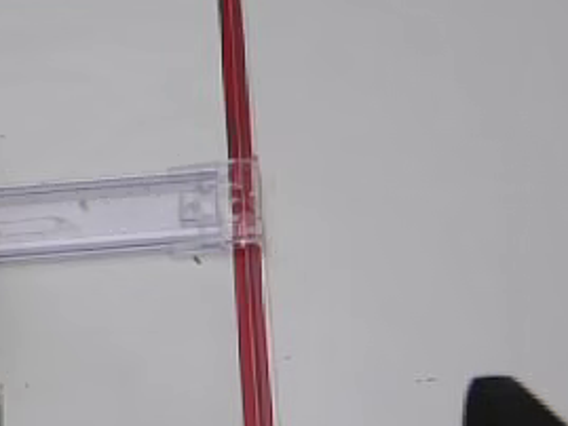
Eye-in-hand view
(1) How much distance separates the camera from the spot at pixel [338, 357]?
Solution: About 36.7 centimeters
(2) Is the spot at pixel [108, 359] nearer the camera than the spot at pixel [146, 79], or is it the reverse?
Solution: The spot at pixel [108, 359]
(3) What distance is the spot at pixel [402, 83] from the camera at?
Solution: About 43.8 centimeters
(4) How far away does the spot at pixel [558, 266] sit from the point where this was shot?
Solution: About 38.6 centimeters
